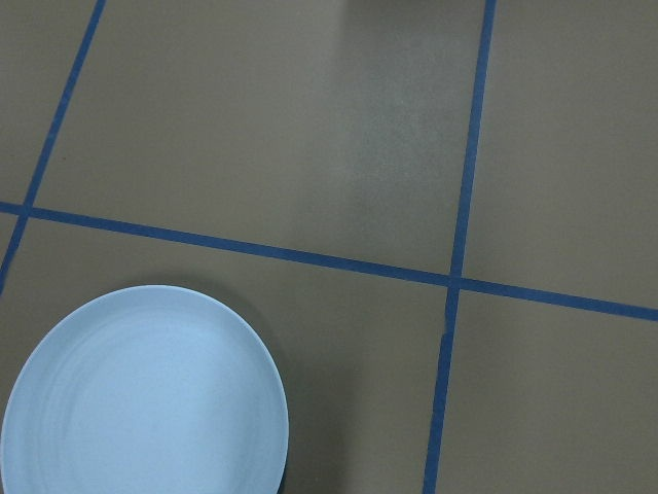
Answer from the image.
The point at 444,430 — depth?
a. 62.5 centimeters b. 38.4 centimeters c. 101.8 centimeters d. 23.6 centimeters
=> b.
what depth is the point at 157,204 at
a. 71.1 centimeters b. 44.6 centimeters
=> b.
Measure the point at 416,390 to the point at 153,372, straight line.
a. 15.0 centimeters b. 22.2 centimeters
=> b.
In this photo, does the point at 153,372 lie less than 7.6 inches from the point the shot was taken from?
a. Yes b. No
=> b.
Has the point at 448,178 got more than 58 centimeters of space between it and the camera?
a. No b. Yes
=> a.
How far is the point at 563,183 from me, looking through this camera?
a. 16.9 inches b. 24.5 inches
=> a.
